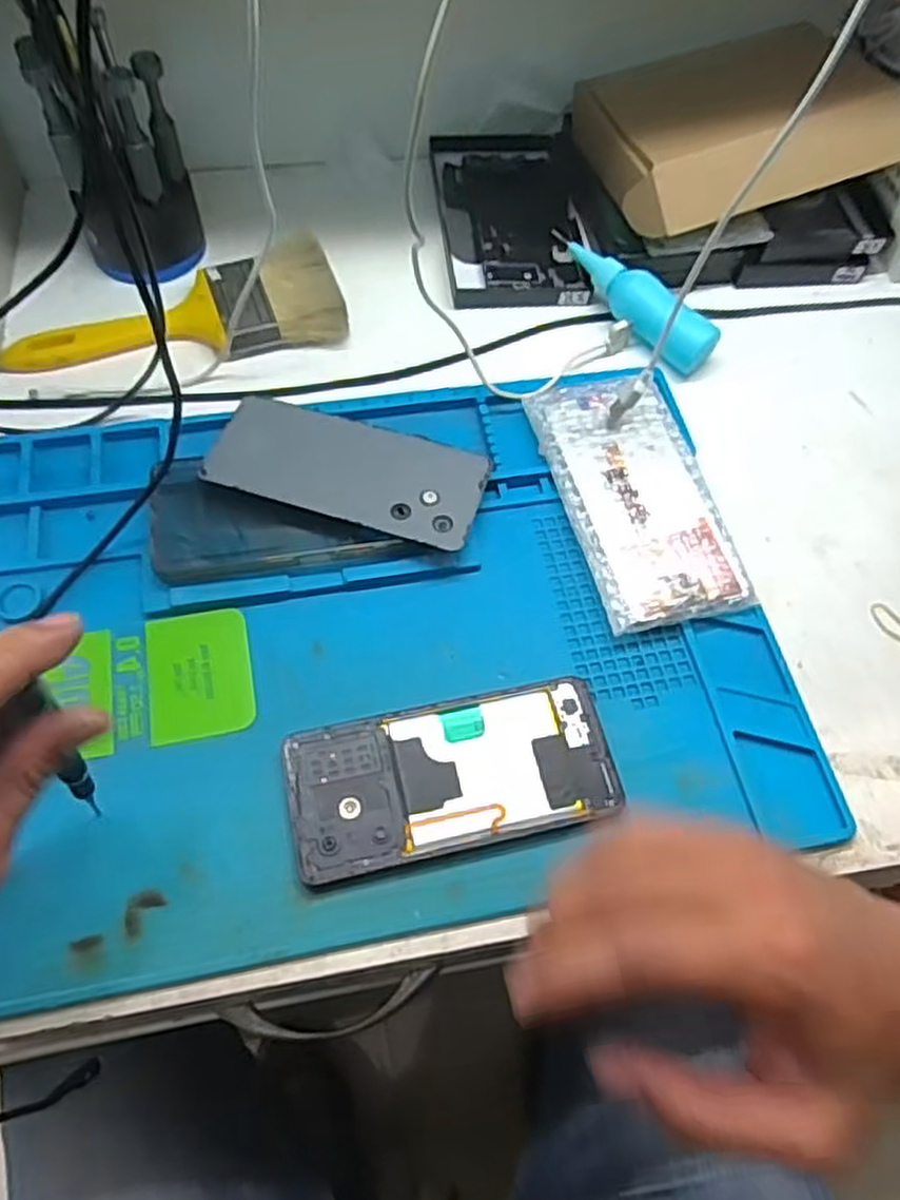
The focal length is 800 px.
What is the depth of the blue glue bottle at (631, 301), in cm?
54.5
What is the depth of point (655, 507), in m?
0.472
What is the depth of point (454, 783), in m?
0.398
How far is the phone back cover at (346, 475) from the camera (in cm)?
46.8
